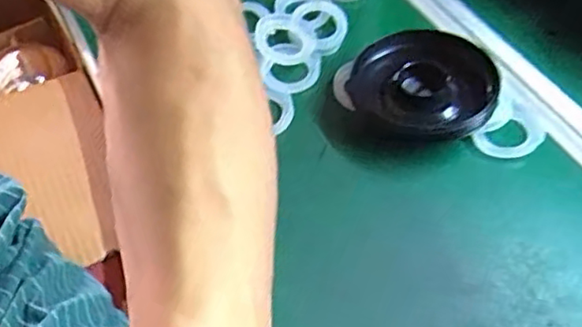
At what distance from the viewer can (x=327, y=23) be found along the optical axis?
2.039 ft

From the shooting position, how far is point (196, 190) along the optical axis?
0.203 meters

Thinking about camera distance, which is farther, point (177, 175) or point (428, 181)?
point (428, 181)

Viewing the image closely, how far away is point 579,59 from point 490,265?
31.3 centimetres

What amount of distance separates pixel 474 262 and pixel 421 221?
0.161ft

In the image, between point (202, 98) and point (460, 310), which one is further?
point (460, 310)

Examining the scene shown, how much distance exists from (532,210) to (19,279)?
1.263 ft

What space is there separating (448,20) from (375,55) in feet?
0.407

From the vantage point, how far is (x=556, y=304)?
1.546 ft

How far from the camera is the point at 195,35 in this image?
22.6 cm

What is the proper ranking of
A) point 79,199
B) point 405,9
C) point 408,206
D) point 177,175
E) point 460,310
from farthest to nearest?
1. point 405,9
2. point 79,199
3. point 408,206
4. point 460,310
5. point 177,175

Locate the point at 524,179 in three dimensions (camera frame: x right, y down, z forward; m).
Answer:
(0.191, 0.012, 0.528)

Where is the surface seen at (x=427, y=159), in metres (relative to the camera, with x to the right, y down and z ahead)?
(0.114, -0.004, 0.535)

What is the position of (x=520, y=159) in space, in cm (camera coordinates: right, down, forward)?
(19.2, -0.4, 53.5)

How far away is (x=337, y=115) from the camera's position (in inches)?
22.20

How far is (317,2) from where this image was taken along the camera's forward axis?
633mm

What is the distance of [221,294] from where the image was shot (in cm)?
19.4

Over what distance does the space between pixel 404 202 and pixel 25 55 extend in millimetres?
469

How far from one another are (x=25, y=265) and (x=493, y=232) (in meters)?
0.343

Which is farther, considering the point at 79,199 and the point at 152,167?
the point at 79,199

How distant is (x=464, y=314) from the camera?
460 millimetres

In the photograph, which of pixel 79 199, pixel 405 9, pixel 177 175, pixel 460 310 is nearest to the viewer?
pixel 177 175

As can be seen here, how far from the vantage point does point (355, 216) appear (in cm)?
50.4
